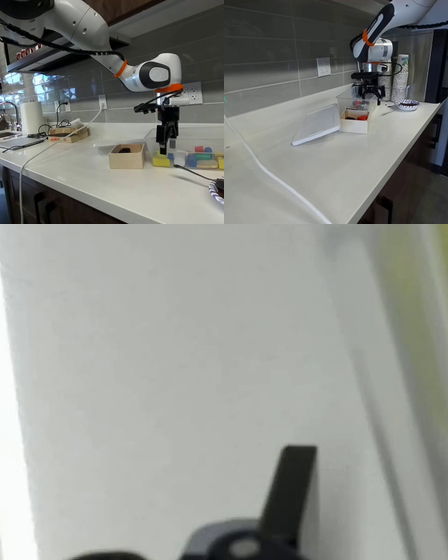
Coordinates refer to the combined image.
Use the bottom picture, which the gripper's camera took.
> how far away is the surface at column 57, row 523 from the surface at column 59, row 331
The 3D distance between the surface at column 59, row 331 and the surface at column 57, row 523 comes to 6.4cm.
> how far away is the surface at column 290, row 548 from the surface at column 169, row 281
The 3D distance between the surface at column 169, row 281 and the surface at column 290, row 548 comes to 12.4cm.
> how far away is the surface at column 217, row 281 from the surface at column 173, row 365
The 3D distance between the surface at column 173, row 365 and the surface at column 217, row 281 comes to 2.9cm.
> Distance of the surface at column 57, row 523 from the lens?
The camera is separated from the surface at column 57, row 523 by 25.7cm.
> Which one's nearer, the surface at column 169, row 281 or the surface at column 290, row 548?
Between the surface at column 169, row 281 and the surface at column 290, row 548, the lens is nearest to the surface at column 290, row 548.
